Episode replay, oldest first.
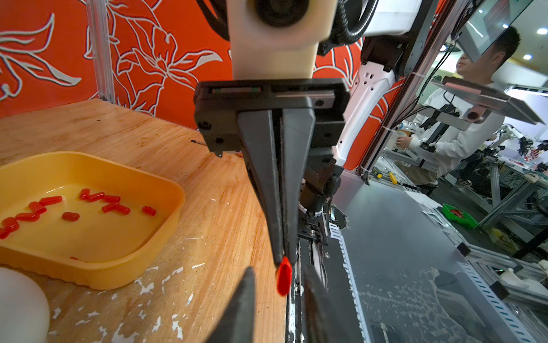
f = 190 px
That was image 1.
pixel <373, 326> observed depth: 304 millimetres
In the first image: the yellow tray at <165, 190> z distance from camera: 347 millimetres
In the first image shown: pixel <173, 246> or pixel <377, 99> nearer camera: Pixel <173, 246>
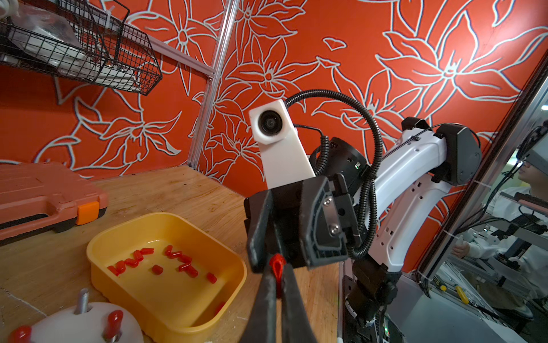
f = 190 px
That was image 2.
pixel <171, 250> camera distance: 417 millimetres
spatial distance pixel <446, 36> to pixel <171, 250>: 954 millimetres
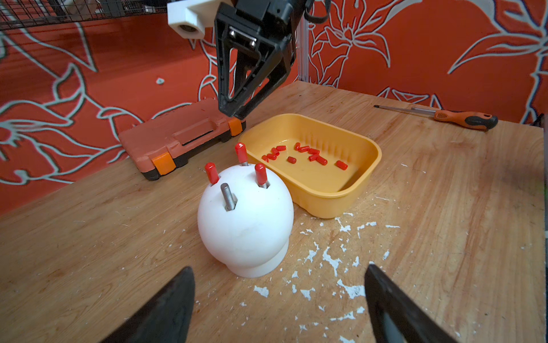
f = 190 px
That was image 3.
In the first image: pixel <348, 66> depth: 633 millimetres
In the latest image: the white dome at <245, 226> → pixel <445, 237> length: 273 millimetres
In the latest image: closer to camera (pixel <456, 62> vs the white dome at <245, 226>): The white dome at <245, 226>
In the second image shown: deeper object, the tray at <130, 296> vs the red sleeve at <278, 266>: The tray
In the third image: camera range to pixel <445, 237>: 262 millimetres
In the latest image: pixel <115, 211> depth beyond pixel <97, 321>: 131 millimetres
